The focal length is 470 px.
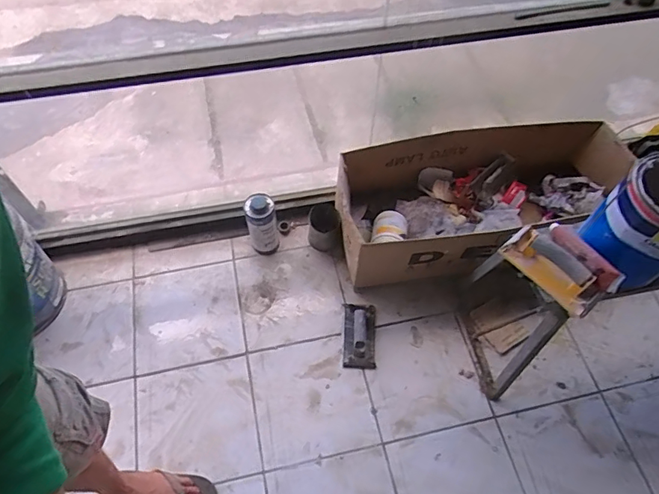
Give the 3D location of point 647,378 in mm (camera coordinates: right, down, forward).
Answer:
(857, 354, 1286)

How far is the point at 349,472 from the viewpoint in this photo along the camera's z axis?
1153 millimetres

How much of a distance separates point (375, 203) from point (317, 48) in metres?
0.58

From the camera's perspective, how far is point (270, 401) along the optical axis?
123.9 cm

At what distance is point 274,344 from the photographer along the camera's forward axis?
1329 mm

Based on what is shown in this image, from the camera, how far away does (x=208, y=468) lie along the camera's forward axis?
1144mm

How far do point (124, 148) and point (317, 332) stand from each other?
5.628ft

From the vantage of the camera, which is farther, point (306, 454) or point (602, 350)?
point (602, 350)

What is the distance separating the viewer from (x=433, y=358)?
1.30m

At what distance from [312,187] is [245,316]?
19.16 inches

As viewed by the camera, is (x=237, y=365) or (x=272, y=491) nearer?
(x=272, y=491)

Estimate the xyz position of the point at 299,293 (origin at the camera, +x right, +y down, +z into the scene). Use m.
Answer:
(-0.091, 0.140, 1.420)

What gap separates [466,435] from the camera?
1205mm

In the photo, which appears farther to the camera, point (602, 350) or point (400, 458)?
point (602, 350)

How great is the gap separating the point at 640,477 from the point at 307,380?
84.9 centimetres

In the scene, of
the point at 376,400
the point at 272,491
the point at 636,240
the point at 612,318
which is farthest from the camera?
the point at 612,318

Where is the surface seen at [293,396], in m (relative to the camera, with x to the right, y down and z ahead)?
(-0.097, 0.394, 1.244)

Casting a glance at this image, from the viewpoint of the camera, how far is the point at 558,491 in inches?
45.17

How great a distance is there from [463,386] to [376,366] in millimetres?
236

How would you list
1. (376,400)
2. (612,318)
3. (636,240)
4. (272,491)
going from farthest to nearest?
(612,318) → (376,400) → (272,491) → (636,240)

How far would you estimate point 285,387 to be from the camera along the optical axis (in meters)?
1.26

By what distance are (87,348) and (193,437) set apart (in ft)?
1.35

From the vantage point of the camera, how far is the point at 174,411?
4.013 feet
